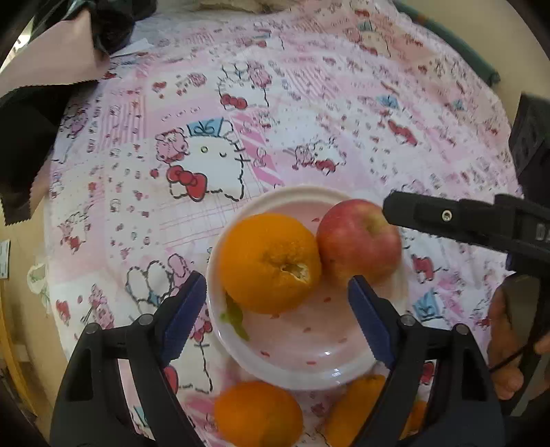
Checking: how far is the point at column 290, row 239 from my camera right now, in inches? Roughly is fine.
6 in.

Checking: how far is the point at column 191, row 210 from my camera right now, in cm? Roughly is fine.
21 cm.

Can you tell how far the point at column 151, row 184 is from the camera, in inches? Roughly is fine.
8 in.

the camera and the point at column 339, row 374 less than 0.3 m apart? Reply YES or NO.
YES.

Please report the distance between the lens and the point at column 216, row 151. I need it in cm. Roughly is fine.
24 cm.

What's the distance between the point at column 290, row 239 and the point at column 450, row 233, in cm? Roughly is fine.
10 cm.

